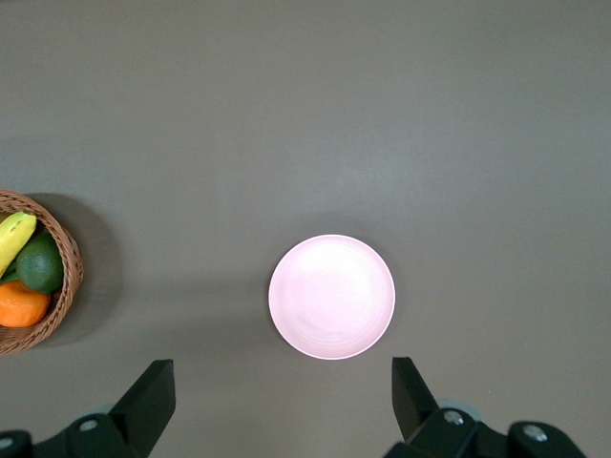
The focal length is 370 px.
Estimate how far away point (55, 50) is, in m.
0.591
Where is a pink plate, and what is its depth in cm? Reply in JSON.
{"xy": [331, 288], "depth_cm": 59.5}
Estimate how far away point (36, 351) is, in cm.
60.5
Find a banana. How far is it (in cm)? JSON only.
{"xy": [17, 228], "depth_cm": 51.2}
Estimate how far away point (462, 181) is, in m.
0.597
